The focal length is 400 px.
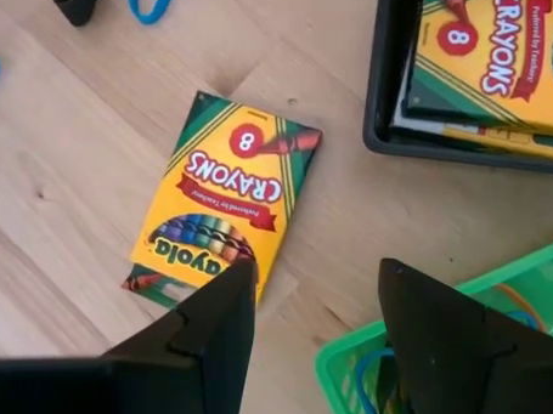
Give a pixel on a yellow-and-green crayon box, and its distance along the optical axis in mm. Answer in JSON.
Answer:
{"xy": [221, 199], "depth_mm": 201}

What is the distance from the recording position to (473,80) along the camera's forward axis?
17.9 centimetres

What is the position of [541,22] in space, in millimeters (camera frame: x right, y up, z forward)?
(122, 85, 177)

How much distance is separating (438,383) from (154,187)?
0.590ft

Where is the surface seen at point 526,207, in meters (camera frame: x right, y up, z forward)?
(0.125, 0.000, 0.193)

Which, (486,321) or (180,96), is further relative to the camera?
(180,96)

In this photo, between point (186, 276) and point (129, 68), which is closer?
point (186, 276)

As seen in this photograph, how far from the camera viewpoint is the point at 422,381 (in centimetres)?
8.1

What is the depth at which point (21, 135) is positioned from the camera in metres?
0.232

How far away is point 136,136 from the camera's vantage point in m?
0.223

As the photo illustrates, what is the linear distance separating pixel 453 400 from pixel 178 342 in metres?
0.050

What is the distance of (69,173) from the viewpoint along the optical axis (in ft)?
0.742

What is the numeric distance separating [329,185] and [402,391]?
10.5cm

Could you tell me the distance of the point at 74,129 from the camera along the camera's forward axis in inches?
8.99

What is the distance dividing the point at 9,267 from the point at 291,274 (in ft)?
0.529

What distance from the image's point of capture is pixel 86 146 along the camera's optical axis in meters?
0.226

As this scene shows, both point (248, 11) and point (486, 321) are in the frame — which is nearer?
point (486, 321)

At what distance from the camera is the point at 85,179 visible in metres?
0.225
